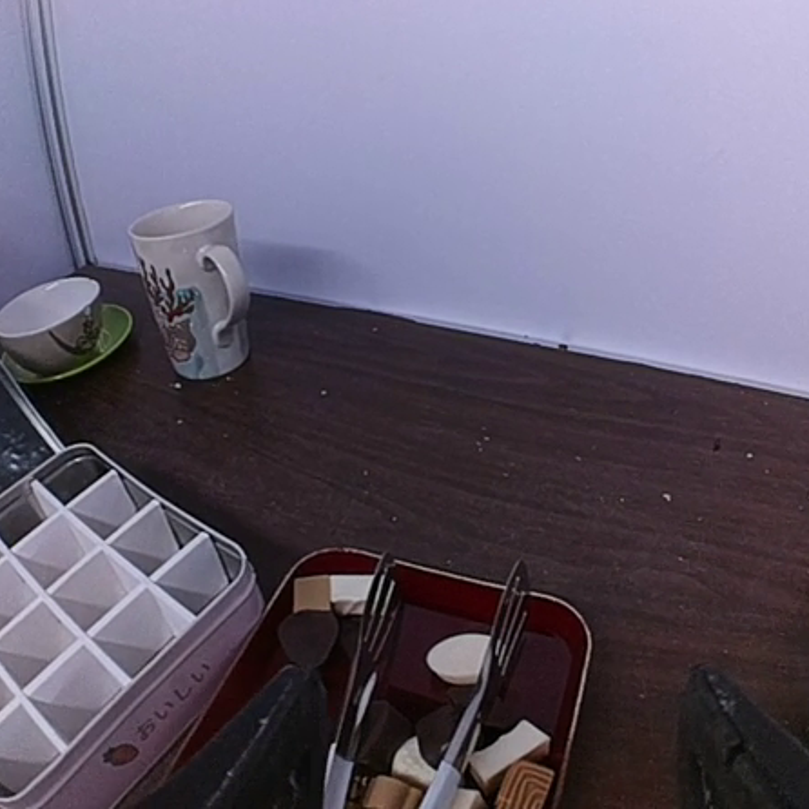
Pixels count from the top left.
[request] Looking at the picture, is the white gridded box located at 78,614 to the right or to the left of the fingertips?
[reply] left
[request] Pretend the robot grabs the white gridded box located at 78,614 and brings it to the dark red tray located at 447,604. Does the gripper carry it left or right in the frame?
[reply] right
